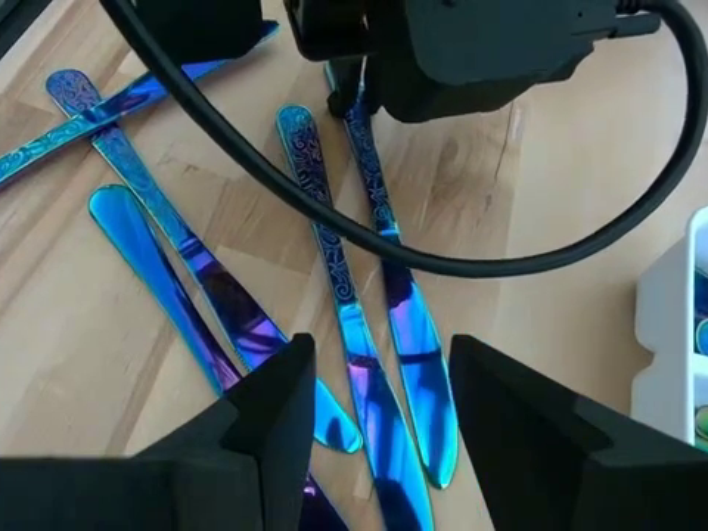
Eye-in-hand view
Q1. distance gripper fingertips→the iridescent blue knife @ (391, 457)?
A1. roughly 99 mm

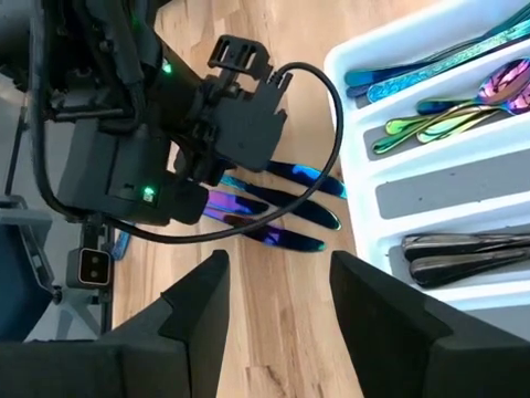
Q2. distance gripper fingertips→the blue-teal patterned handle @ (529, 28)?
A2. roughly 323 mm

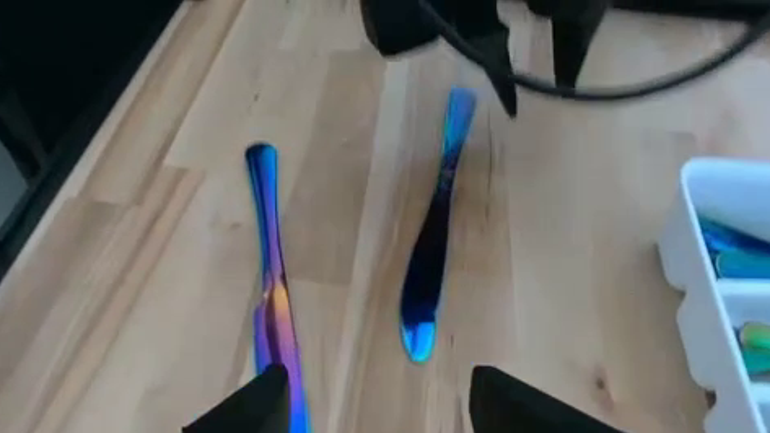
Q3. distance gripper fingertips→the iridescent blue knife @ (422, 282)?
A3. roughly 185 mm

